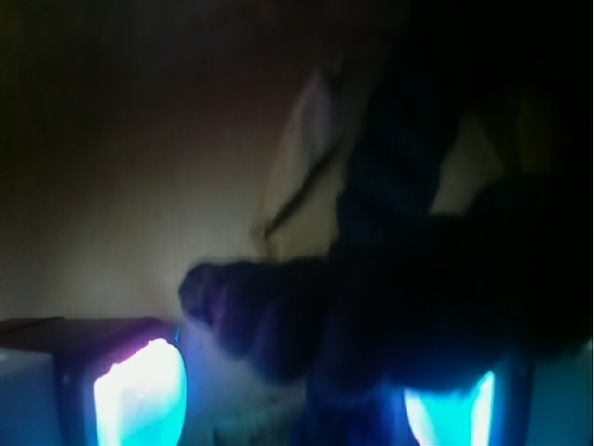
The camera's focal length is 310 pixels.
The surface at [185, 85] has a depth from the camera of 9.1 cm.
